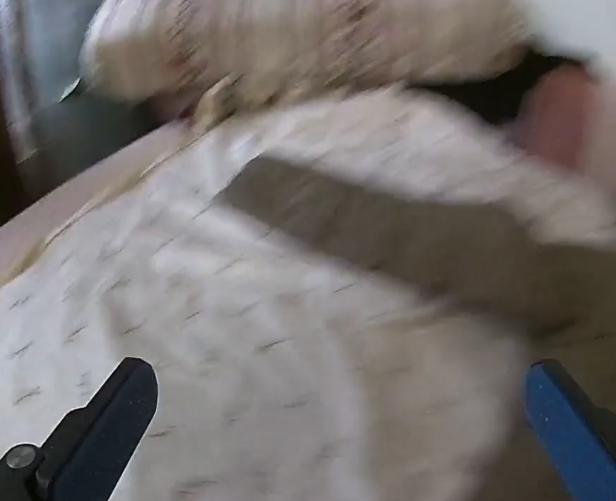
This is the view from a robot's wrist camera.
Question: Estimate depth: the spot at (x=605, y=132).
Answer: around 56.9 centimetres

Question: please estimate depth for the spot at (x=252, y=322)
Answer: around 37.0 centimetres

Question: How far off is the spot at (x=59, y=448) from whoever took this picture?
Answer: around 7.0 centimetres

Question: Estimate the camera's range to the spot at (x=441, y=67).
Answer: around 64.8 centimetres

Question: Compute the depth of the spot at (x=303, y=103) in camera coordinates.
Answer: around 67.4 centimetres

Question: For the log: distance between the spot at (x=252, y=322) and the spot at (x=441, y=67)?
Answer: around 52.7 centimetres

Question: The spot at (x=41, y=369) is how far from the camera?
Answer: around 29.5 centimetres

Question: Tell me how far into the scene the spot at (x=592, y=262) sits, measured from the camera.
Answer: around 45.0 centimetres

